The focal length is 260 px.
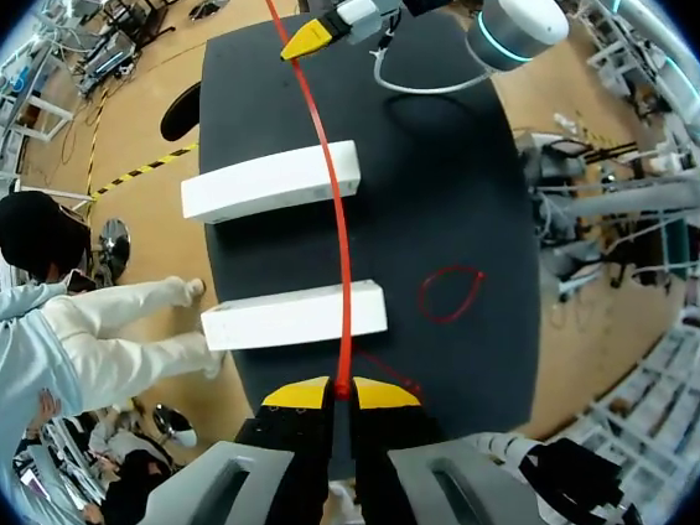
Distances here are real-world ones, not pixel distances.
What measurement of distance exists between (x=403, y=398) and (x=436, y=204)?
0.446m

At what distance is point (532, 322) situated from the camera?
1.610 feet

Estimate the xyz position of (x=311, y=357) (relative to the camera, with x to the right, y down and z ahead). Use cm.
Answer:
(-7.2, 18.0, 47.2)

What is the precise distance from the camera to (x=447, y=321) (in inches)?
18.99

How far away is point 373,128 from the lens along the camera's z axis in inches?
18.09

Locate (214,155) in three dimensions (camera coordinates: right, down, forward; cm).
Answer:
(-27.0, -21.7, 44.5)

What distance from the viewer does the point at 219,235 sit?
1.493 feet

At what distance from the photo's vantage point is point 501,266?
0.483 meters

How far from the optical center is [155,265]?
3.957ft

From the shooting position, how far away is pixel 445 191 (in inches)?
18.56

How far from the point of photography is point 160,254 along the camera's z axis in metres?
1.205

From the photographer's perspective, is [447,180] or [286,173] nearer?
[286,173]

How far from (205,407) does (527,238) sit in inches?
71.73

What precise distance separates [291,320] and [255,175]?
0.703ft

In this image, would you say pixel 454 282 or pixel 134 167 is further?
pixel 134 167

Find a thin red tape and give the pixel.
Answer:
(336, 207)

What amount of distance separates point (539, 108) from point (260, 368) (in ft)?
7.247

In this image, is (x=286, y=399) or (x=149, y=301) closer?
(x=286, y=399)
